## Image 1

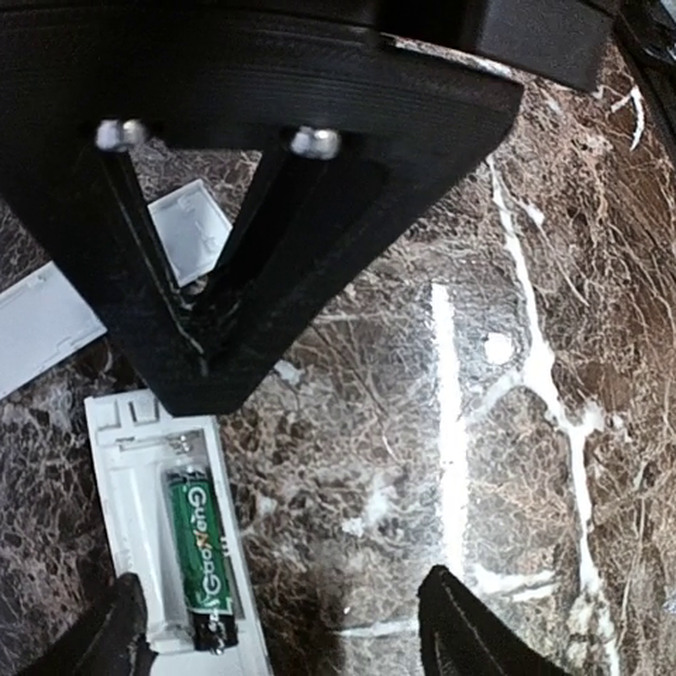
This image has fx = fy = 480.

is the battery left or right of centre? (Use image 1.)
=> Left
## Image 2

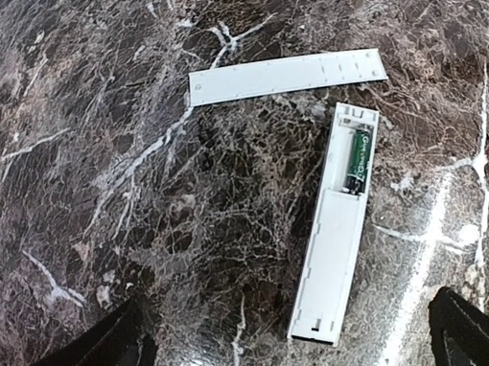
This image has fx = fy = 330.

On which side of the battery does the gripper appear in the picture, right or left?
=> Left
